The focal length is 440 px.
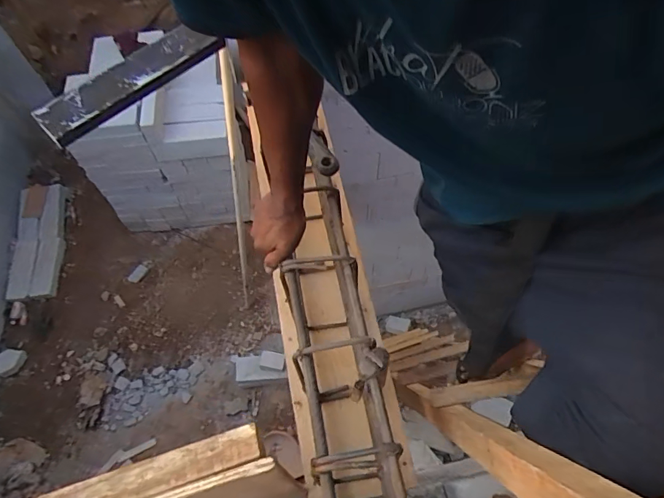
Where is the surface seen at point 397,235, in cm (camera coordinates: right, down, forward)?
(38.2, -8.1, 259.0)

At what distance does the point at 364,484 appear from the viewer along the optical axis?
71.0cm

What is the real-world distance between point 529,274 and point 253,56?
15.17 inches

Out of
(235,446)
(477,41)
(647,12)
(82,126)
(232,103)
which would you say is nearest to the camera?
(647,12)

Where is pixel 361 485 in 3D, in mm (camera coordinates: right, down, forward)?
(47, 379, 709)

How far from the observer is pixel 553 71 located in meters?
0.209

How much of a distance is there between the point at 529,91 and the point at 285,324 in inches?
26.84

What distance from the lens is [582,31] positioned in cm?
18.6

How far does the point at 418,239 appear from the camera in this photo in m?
2.670

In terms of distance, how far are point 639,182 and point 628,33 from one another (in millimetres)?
178

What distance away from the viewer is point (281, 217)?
623 millimetres

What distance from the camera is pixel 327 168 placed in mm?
653

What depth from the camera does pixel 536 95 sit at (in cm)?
22.6

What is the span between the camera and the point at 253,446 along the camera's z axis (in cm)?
48.4

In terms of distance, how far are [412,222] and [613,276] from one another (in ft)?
6.737

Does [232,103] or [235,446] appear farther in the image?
[232,103]

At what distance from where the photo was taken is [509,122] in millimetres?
254

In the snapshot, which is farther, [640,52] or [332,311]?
[332,311]

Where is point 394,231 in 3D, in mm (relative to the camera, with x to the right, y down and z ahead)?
(360, -100, 2538)

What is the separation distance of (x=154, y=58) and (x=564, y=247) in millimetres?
693

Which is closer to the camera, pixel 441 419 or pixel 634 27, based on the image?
pixel 634 27

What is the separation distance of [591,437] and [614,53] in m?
0.376

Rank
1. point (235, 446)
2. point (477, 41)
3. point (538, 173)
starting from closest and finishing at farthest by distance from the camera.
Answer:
point (477, 41)
point (538, 173)
point (235, 446)
